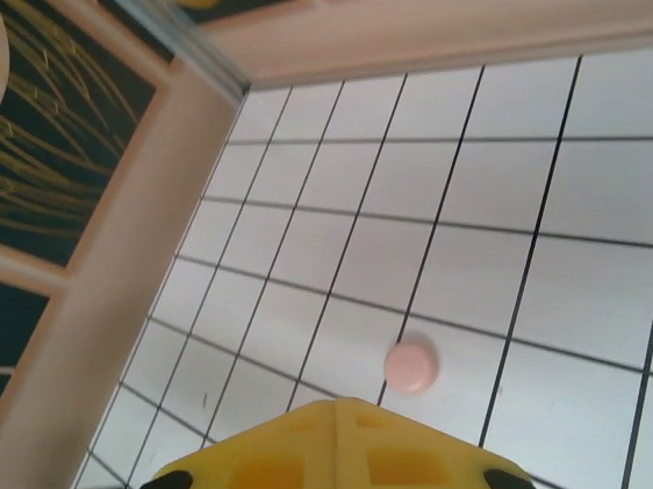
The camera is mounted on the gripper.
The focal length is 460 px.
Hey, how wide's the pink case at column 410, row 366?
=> About 0.051 m
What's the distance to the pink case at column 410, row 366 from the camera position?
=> About 0.416 m
